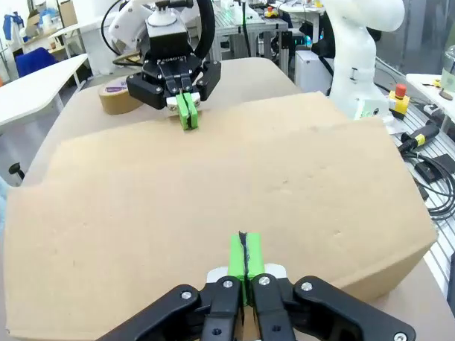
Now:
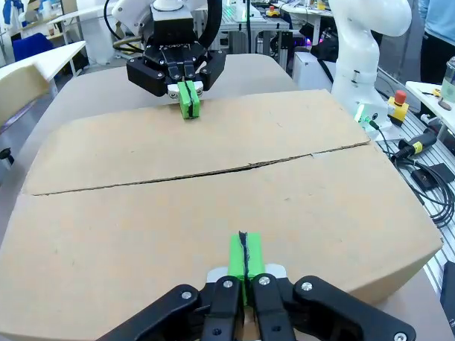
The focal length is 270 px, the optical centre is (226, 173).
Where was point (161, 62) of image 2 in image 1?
[159, 77]
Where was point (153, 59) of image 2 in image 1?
[151, 73]
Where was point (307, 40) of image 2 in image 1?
[308, 38]
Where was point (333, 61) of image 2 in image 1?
[333, 58]
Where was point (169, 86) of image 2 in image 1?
[168, 100]
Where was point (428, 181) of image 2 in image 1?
[432, 172]
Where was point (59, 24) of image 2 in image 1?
[60, 37]
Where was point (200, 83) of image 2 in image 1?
[197, 94]
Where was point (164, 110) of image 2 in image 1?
[165, 122]
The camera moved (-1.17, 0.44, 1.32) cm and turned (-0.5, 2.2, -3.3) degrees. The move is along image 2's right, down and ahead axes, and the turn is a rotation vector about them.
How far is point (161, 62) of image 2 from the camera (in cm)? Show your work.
In image 1: (159, 77)
Lens distortion: too large to triangulate
Depth ≈ 29.5 cm
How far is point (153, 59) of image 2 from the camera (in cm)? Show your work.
In image 1: (151, 73)
Lens distortion: too large to triangulate
Depth ≈ 29.4 cm
